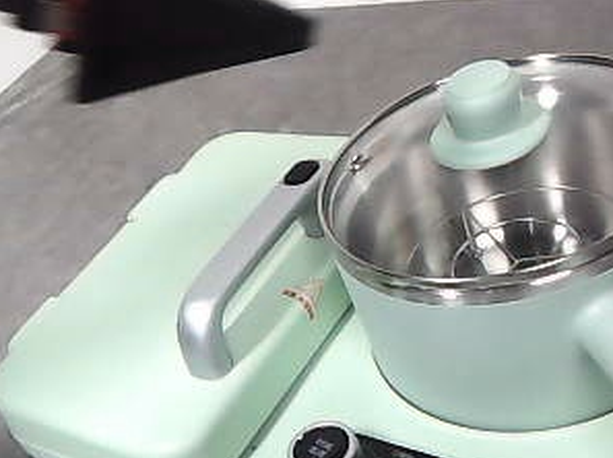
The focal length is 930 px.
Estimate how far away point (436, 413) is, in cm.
43.1
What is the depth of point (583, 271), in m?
0.346
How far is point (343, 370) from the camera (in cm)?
47.4
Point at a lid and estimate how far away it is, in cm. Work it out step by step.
Position in the image: (519, 174)
Opposite edges: (474, 65), (546, 285)
Span in pixels = √((546 - 474)² + (285 - 65)²) = 231 px
Real span ≈ 9.3 cm
Distance from the camera = focal length · real span / span in pixels = 930 · 9.3 / 231 = 37.4 cm
